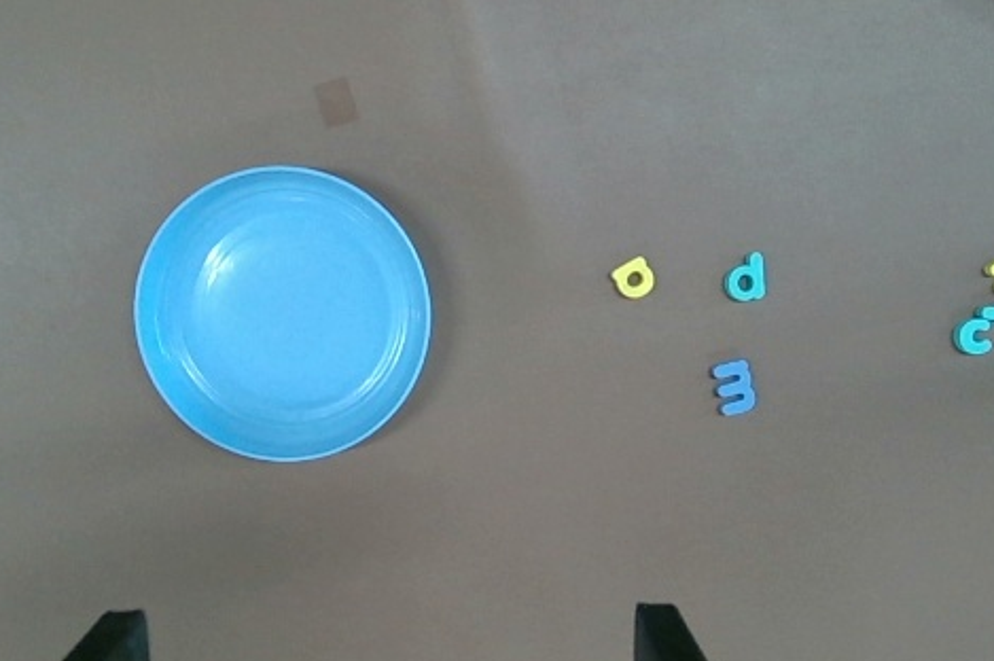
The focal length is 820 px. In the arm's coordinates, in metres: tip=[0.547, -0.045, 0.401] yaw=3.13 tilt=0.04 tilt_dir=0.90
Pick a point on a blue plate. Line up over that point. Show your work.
Blue plate: at (282, 304)
Where the gripper would land: (446, 332)
Gap right in the picture ≈ -0.111 m
Gap up in the picture ≈ 0.024 m
Picture right, in the arm's axes = (cos(yaw), sin(yaw)) = (cos(3.13), sin(3.13)) = (-1.000, 0.012)
Picture up, in the arm's axes = (-sin(yaw), cos(yaw)) = (-0.012, -1.000)
Move = gap right × picture right + gap up × picture up = -0.111 × (-1.000, 0.012) + 0.024 × (-0.012, -1.000) = (0.111, -0.025) m
Goal = tip + move = (0.547, -0.045) + (0.111, -0.025) = (0.658, -0.070) m
Distance to move = √(0.111² + (-0.025)²) = 0.114 m
Lined up to begin with (within 0.02 m)? 0.114 ≥ 0.02, so no
